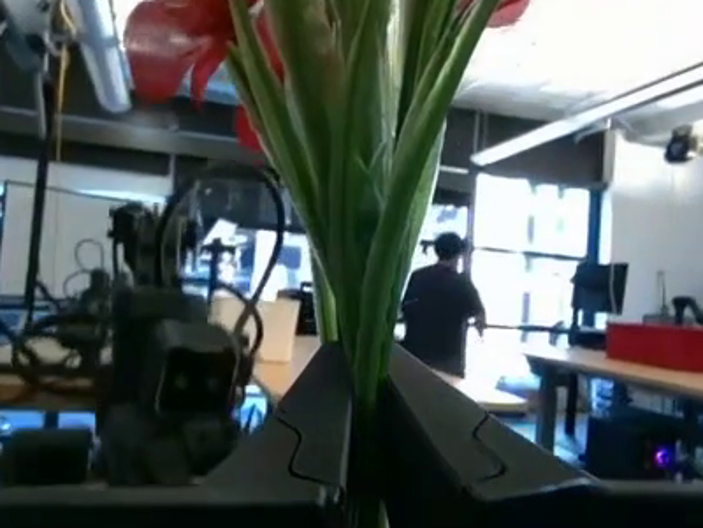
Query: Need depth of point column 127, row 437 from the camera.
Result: 0.29 meters
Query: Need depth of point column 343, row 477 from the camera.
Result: 0.06 meters
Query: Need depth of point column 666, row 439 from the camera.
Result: 3.02 meters
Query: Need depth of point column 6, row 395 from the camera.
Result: 1.31 meters
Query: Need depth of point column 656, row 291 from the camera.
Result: 4.48 meters
